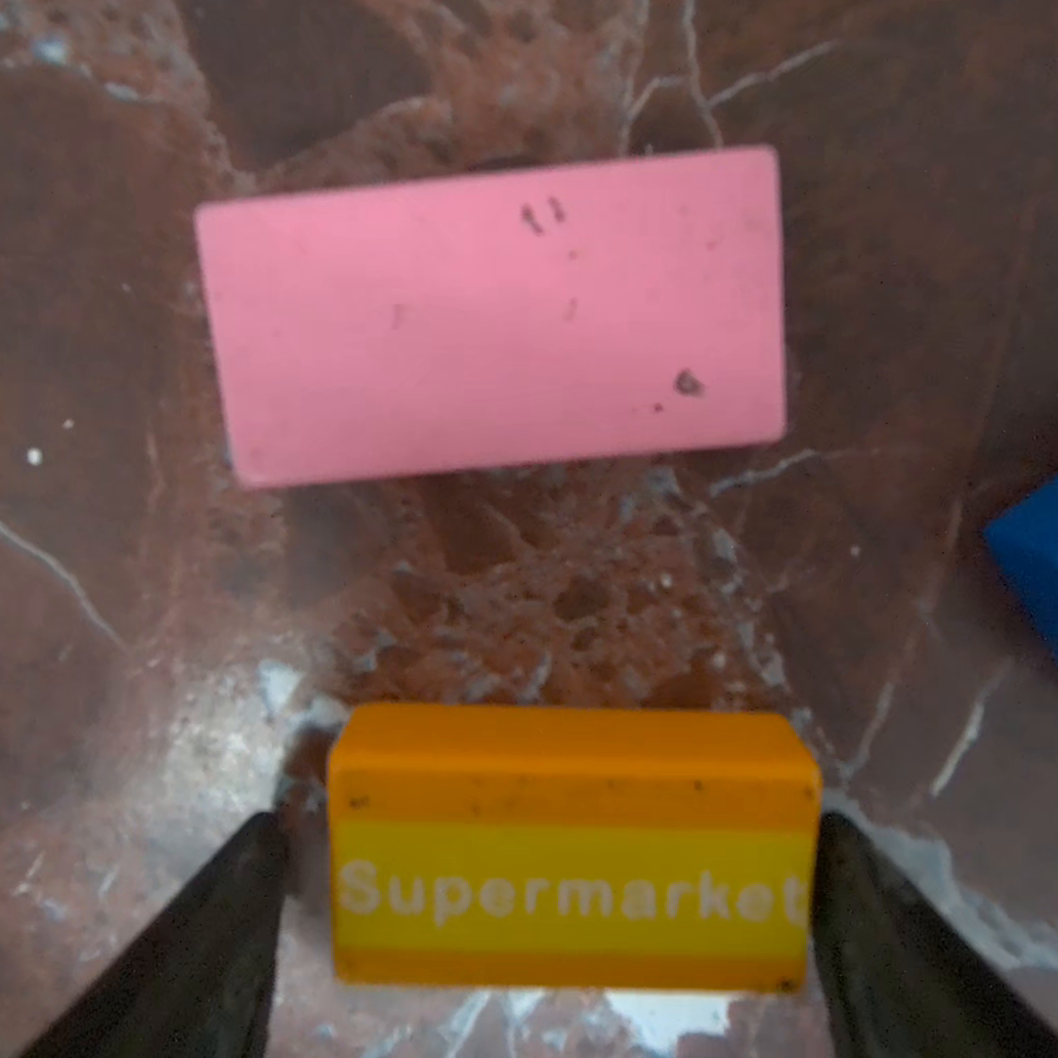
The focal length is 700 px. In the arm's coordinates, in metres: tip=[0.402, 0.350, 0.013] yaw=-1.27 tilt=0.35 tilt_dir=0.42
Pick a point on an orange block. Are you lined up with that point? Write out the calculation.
Orange block: at (568, 851)
Going straight down, the gripper lands at: (531, 843)
Error right in the picture ≈ 0.005 m
Error up in the picture ≈ 0.007 m
Picture right, in the arm's axes = (cos(yaw), sin(yaw)) = (cos(-1.27), sin(-1.27)) = (0.296, -0.955)
Picture up, in the arm's axes = (-sin(yaw), cos(yaw)) = (0.955, 0.296)
Move = error right · picture right + error up · picture up = 0.005 · (0.296, -0.955) + 0.007 · (0.955, 0.296) = (0.008, -0.003) m
Goal = tip + move = (0.402, 0.350) + (0.008, -0.003) = (0.410, 0.347) m
Length of the move = √(0.008² + (-0.003)²) = 0.009 m
Lined up (within 0.02 m)? 0.009 < 0.02, so yes
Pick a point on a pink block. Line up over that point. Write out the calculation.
Pink block: at (494, 313)
Going straight down, the gripper lands at: (531, 843)
Error right in the picture ≈ -0.003 m
Error up in the picture ≈ 0.066 m
Picture right, in the arm's axes = (cos(yaw), sin(yaw)) = (cos(-1.27), sin(-1.27)) = (0.296, -0.955)
Picture up, in the arm's axes = (-sin(yaw), cos(yaw)) = (0.955, 0.296)
Move = error right · picture right + error up · picture up = -0.003 · (0.296, -0.955) + 0.066 · (0.955, 0.296) = (0.062, 0.022) m
Goal = tip + move = (0.402, 0.350) + (0.062, 0.022) = (0.464, 0.372) m
Length of the move = √(0.062² + 0.022²) = 0.066 m
Lined up already (within 0.02 m)? 0.066 ≥ 0.02, so no
